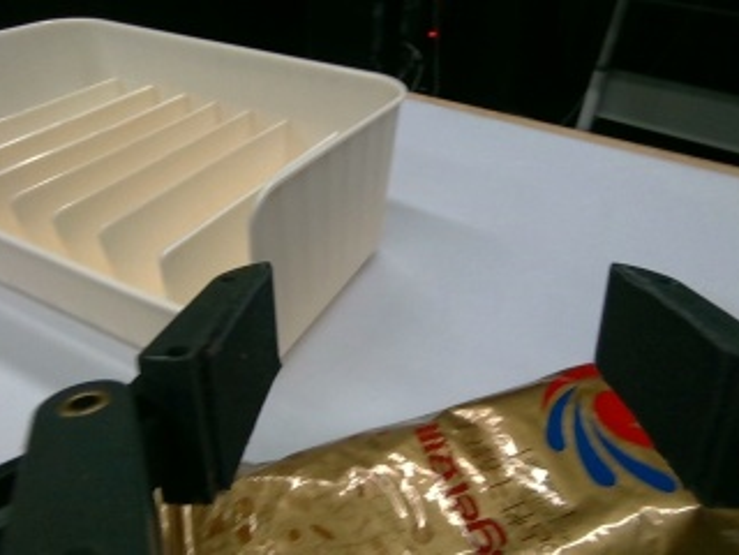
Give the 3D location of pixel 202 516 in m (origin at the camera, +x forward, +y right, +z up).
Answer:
(0.158, -0.052, -0.074)

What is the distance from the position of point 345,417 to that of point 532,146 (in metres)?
0.30

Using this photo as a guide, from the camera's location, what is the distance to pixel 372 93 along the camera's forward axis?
0.24 meters

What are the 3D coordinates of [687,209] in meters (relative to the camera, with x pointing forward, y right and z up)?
(0.333, 0.219, 0.047)

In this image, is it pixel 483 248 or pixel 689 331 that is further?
pixel 483 248

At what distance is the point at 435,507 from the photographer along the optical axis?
5.87 inches

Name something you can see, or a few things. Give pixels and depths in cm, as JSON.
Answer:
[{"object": "packet", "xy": [483, 486], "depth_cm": 15.3}, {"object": "tray wall", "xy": [329, 218], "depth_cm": 20.6}]

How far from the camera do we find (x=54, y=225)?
0.657ft

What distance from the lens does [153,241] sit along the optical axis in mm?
211

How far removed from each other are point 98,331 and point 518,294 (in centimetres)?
20.6

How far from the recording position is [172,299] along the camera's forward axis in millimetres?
185

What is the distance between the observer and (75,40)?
1.007 feet

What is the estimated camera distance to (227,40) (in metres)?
1.55

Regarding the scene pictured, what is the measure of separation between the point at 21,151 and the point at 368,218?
17.1 centimetres

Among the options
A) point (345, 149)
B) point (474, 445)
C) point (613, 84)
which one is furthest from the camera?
point (613, 84)

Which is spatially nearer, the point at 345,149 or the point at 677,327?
the point at 677,327

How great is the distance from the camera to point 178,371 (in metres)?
0.07

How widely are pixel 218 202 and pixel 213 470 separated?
18.8cm
